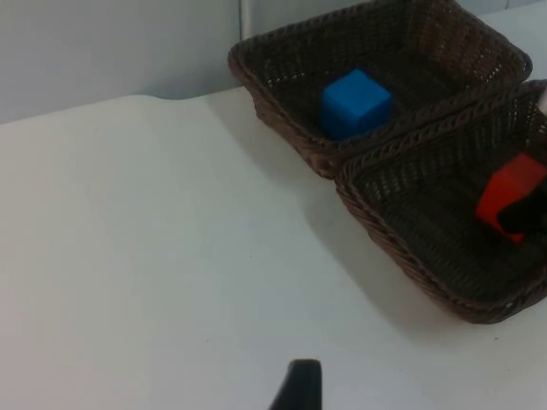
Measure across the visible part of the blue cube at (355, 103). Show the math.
Real size ≈ 7.0 cm
Edges: (322, 120), (385, 89)
Apparent size = √((385 - 322)² + (120 - 89)²) = 70 px
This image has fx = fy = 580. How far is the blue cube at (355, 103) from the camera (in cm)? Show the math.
Distance = focal length · real size / apparent size = 580 · 7.0 / 70 = 58.0 cm
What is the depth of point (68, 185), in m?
0.57
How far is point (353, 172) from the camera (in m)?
0.52
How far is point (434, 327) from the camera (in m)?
0.49
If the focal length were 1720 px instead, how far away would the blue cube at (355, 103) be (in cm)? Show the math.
Distance = focal length · real size / apparent size = 1720 · 7.0 / 70 = 172.0 cm
